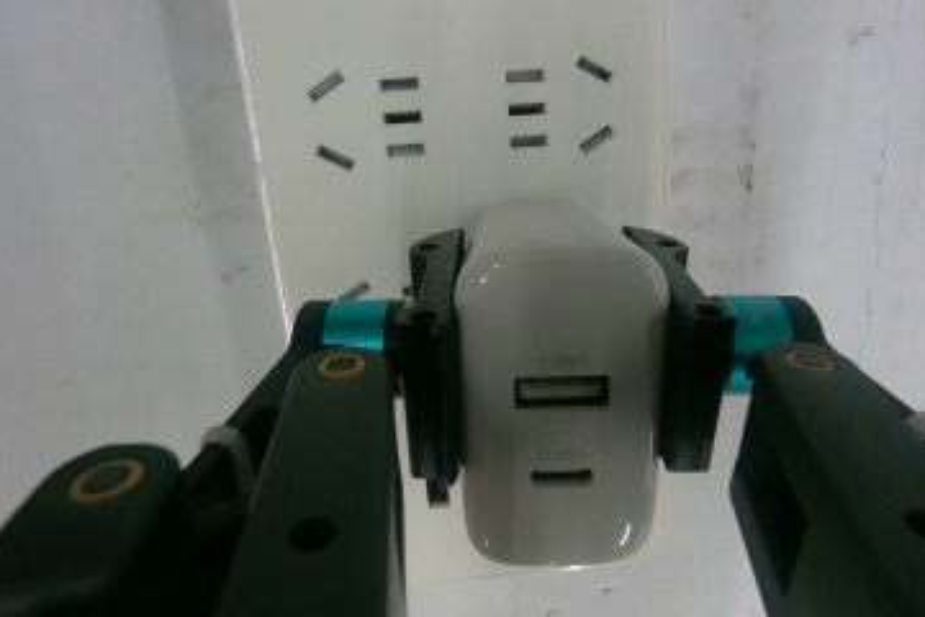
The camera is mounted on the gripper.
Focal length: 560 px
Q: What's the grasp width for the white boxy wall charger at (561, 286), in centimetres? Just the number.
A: 3.0
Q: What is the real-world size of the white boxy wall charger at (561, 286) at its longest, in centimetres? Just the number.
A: 6.0
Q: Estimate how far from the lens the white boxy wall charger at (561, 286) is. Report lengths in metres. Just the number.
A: 0.079
